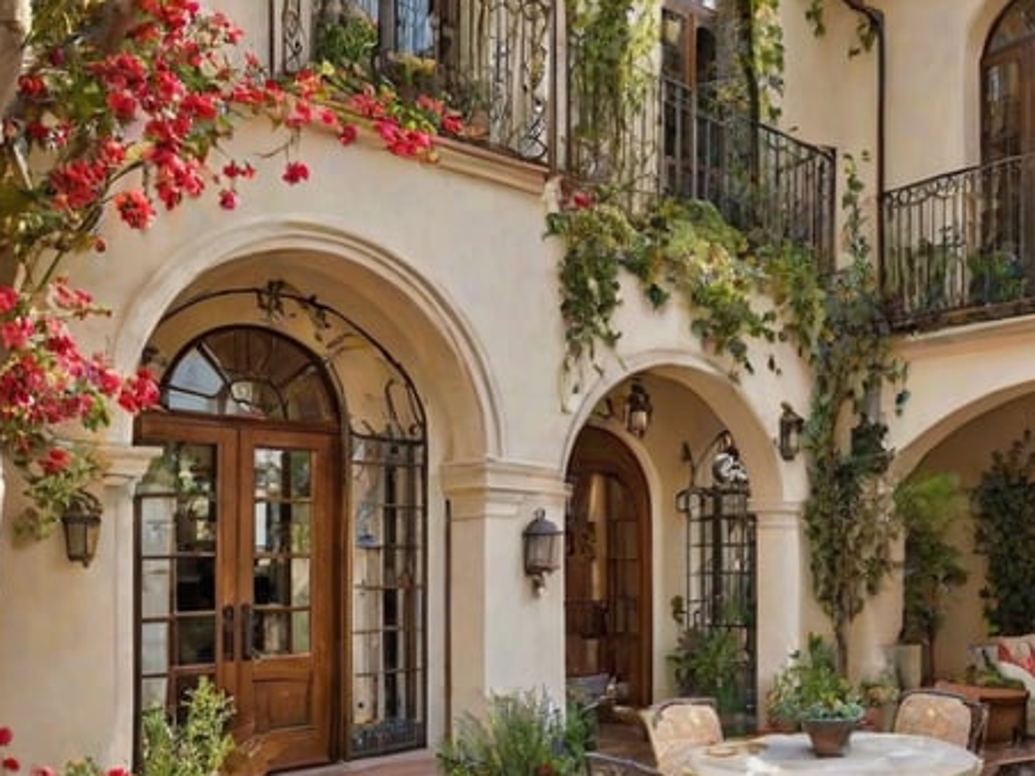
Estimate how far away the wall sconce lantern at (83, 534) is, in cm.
520.7
